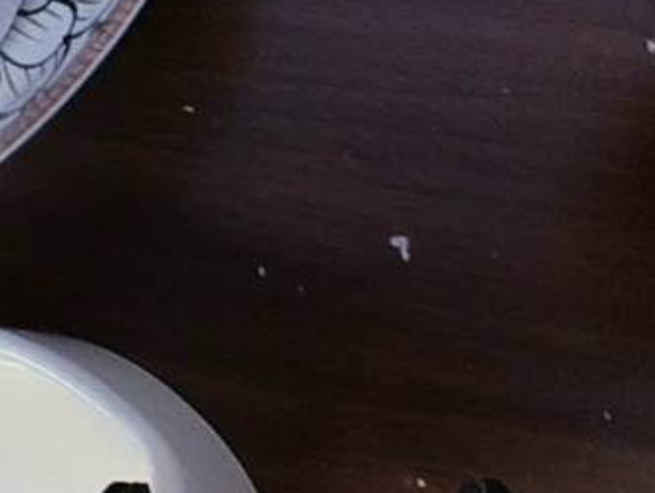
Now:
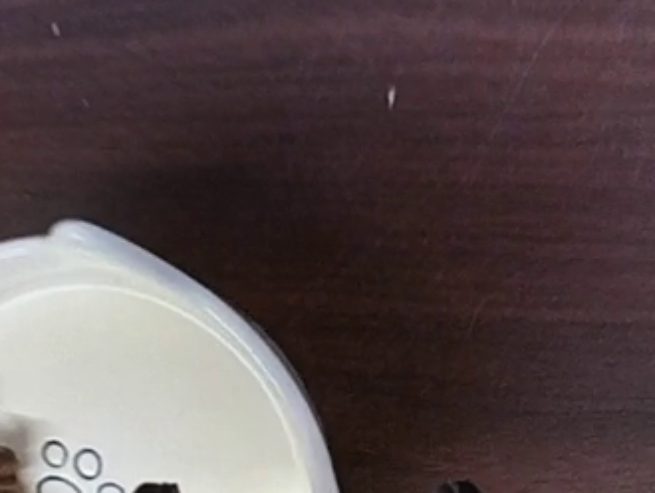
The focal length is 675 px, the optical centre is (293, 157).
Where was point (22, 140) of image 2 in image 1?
out of view
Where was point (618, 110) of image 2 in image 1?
out of view
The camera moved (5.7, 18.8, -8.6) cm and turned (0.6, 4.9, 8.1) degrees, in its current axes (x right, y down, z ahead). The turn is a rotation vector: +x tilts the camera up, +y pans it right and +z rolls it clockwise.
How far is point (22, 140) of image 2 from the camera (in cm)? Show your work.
Same point in image 1: out of view, so can't triangulate
Estimated depth: about 19.3 cm
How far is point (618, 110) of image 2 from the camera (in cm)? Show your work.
Same point in image 1: out of view, so can't triangulate
Estimated depth: about 18.8 cm
